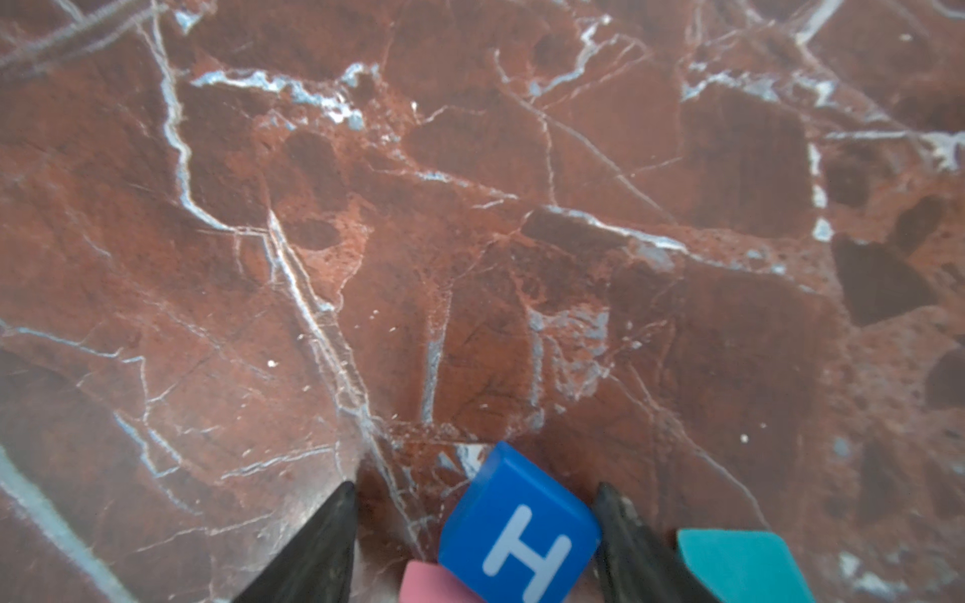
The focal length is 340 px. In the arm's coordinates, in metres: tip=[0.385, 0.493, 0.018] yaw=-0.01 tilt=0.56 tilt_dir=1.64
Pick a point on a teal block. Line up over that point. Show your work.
Teal block: pixel (742, 564)
Spot straight below the gripper: (466, 498)
Gap right in the picture ≈ 0.074 m
Gap up in the picture ≈ -0.016 m
Picture right, in the arm's axes = (cos(yaw), sin(yaw)) = (cos(-0.01), sin(-0.01)) = (1.000, -0.010)
Picture up, in the arm's axes = (-sin(yaw), cos(yaw)) = (0.010, 1.000)
Move = gap right · picture right + gap up · picture up = 0.074 · (1.000, -0.010) + (-0.016) · (0.010, 1.000) = (0.074, -0.017) m
New position = tip + move = (0.385, 0.493) + (0.074, -0.017) = (0.459, 0.476) m
Length of the move = √(0.074² + (-0.017)²) = 0.076 m
Already lined up (within 0.02 m)? 0.076 ≥ 0.02, so no
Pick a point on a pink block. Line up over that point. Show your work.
Pink block: pixel (427, 582)
Spot straight below the gripper: (466, 498)
Gap right in the picture ≈ -0.010 m
Gap up in the picture ≈ -0.021 m
Picture right, in the arm's axes = (cos(yaw), sin(yaw)) = (cos(-0.01), sin(-0.01)) = (1.000, -0.010)
Picture up, in the arm's axes = (-sin(yaw), cos(yaw)) = (0.010, 1.000)
Move = gap right · picture right + gap up · picture up = -0.010 · (1.000, -0.010) + (-0.021) · (0.010, 1.000) = (-0.010, -0.021) m
New position = tip + move = (0.385, 0.493) + (-0.010, -0.021) = (0.375, 0.472) m
Length of the move = √((-0.010)² + (-0.021)²) = 0.023 m
Already lined up (within 0.02 m)? 0.023 ≥ 0.02, so no
